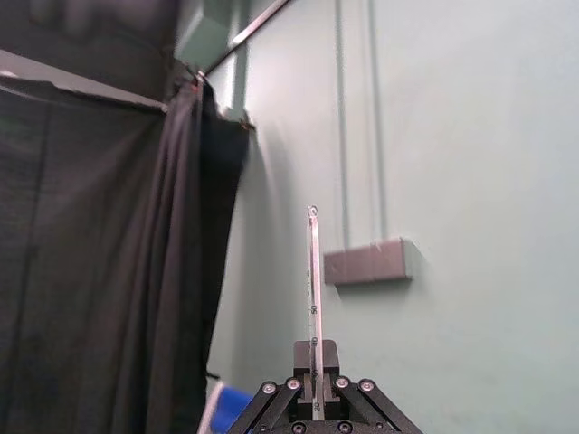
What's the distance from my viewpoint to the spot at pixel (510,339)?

approx. 62.5 cm

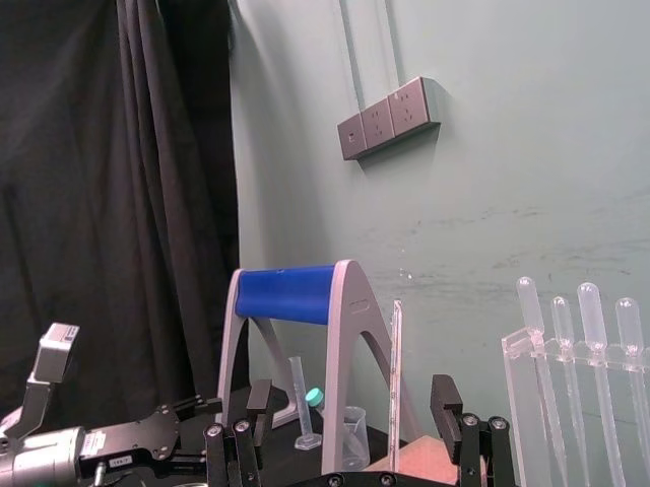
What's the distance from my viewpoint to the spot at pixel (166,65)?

approx. 104.4 cm

